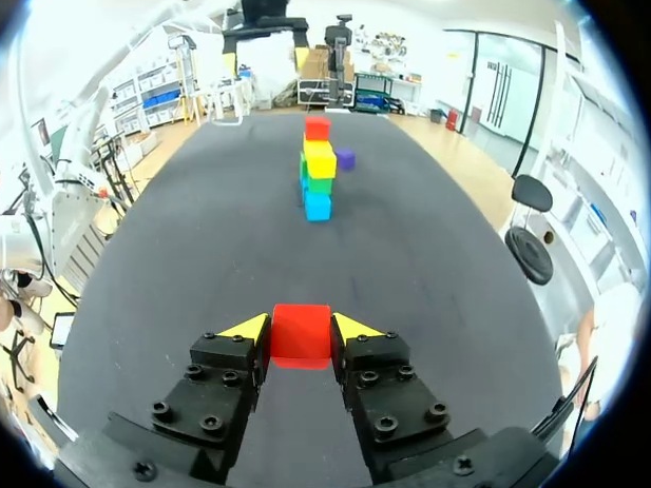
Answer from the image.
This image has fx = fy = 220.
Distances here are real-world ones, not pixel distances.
1. The spot at pixel (290, 271) to the spot at pixel (428, 297), how far? Tell me briefly.
I get 16.0 cm.
2. What distance separates the spot at pixel (454, 347) from the spot at pixel (271, 100)? Tell me briefly.
About 438.6 cm, straight-line.
3. Report the depth value at the spot at pixel (290, 253). Tell me briefly.
The camera is 26.1 cm from the spot at pixel (290, 253).
4. How far does the spot at pixel (290, 271) lie from the point of view of this shot? Tell me briefly.
The camera is 24.3 cm from the spot at pixel (290, 271).
